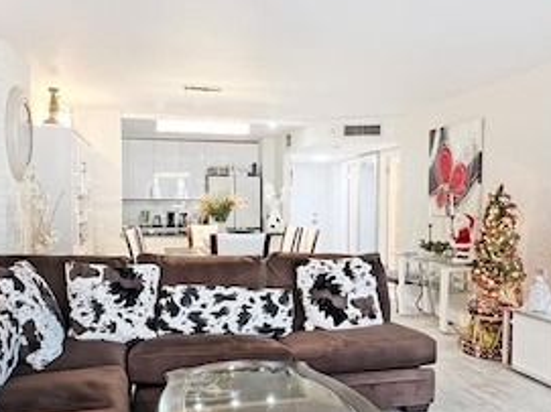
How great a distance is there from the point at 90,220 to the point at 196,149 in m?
2.90

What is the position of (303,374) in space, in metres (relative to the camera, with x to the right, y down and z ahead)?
(0.13, 0.77, 2.47)

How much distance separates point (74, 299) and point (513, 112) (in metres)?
3.88

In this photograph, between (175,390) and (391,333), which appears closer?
(175,390)

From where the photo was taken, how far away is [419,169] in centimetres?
643

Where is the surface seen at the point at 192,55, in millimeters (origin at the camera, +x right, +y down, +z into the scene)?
(-637, -1144, 4283)

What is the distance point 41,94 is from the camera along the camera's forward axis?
5575mm

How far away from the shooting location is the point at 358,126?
24.1 ft

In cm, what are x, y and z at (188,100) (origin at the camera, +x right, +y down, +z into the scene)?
(-95, -114, 608)

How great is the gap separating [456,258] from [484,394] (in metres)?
1.84

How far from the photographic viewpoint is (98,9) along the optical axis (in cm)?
332

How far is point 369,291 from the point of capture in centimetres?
363

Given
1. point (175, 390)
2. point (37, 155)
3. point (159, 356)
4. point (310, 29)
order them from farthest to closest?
point (37, 155)
point (310, 29)
point (159, 356)
point (175, 390)

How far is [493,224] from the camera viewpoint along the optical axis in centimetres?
431

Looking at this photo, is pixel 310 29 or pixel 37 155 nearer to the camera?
pixel 310 29

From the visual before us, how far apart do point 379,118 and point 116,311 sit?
490 cm

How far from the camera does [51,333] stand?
2803 mm

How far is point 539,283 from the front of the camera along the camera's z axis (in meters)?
3.97

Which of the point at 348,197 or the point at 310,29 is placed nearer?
the point at 310,29

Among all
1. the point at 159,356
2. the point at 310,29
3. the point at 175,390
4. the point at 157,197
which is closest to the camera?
the point at 175,390

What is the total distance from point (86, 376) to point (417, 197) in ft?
15.9

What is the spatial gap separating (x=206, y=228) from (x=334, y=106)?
2.13 meters

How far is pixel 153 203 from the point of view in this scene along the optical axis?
9.38 m
